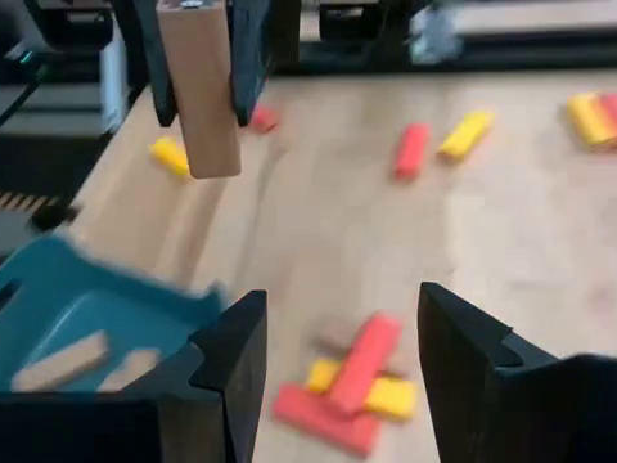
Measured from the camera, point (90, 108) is 212.7 cm away.
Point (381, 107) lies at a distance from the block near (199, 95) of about 38.9 cm.
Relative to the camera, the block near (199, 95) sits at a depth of 16.7 cm.
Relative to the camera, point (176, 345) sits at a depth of 34.2 cm.
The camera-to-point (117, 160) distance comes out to 51.1 cm.
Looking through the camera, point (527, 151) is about 45.0 cm away.
